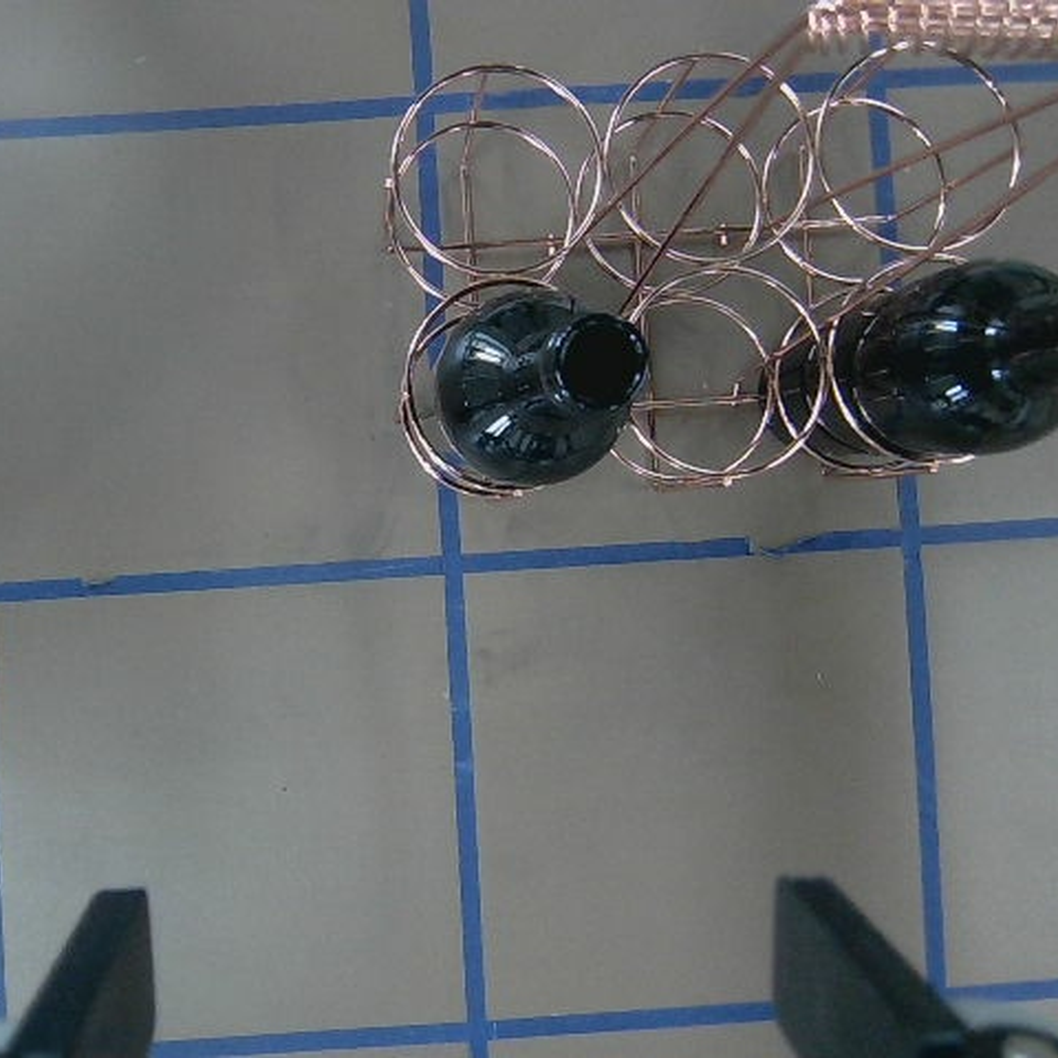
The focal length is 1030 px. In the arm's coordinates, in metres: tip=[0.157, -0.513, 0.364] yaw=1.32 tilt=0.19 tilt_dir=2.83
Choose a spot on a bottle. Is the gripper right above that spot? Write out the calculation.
Bottle: pixel (959, 362)
Going straight down, the gripper lands at: (399, 694)
Offset right in the picture ≈ 0.199 m
Offset up in the picture ≈ 0.127 m
Picture right, in the arm's axes = (cos(yaw), sin(yaw)) = (cos(1.32), sin(1.32)) = (0.248, 0.969)
Picture up, in the arm's axes = (-sin(yaw), cos(yaw)) = (-0.969, 0.248)
Move = offset right × picture right + offset up × picture up = 0.199 × (0.248, 0.969) + 0.127 × (-0.969, 0.248) = (-0.074, 0.224) m
New position = tip + move = (0.157, -0.513) + (-0.074, 0.224) = (0.083, -0.289) m
Length of the move = √((-0.074)² + 0.224²) = 0.236 m
Lined up (within 0.02 m)? 0.236 ≥ 0.02, so no
